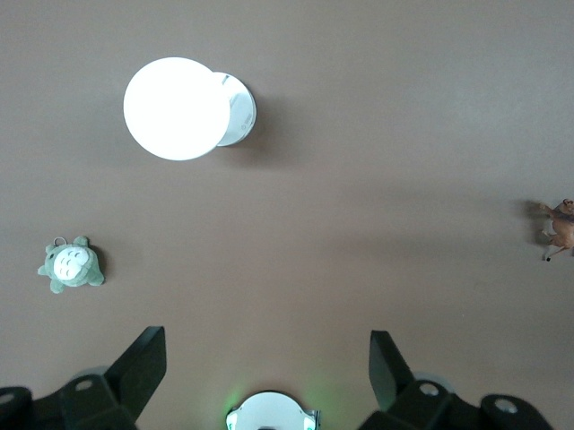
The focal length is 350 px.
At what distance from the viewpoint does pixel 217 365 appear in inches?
28.28

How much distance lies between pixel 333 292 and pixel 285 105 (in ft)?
1.174

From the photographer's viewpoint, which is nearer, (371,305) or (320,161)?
(320,161)

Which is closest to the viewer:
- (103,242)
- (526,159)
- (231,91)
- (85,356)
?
(231,91)

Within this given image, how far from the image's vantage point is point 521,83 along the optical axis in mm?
578

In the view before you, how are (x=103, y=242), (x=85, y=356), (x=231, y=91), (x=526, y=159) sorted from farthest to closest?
(x=85, y=356), (x=103, y=242), (x=526, y=159), (x=231, y=91)

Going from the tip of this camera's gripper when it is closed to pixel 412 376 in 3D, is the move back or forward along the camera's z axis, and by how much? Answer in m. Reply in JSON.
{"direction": "back", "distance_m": 0.046}

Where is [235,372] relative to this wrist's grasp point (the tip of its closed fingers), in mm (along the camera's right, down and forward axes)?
(-103, 257, 556)

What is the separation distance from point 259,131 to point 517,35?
45.0 cm

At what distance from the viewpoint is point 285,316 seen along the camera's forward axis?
2.253ft

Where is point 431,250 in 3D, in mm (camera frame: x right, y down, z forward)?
(265, 59, 648)

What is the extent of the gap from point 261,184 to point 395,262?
28.9cm

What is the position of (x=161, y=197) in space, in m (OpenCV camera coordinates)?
(-0.237, -0.039, 0.642)

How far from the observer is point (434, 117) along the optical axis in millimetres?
595

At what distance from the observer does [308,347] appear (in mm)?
701

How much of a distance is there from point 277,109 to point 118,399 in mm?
548

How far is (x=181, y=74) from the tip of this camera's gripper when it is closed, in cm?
33.6

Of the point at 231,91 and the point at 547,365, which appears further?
the point at 547,365

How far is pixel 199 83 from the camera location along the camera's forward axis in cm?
39.3

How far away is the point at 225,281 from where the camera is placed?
0.675 metres

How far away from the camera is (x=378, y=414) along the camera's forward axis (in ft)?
0.285

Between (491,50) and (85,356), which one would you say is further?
(85,356)

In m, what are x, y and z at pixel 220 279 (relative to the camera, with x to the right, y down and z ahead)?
(-0.135, 0.117, 0.674)

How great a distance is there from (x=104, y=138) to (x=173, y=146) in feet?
1.027

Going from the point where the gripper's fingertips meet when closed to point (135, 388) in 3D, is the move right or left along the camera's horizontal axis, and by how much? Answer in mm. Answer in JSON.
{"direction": "left", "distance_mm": 45}

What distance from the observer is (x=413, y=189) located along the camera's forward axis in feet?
2.044

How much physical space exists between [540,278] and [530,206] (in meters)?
0.144
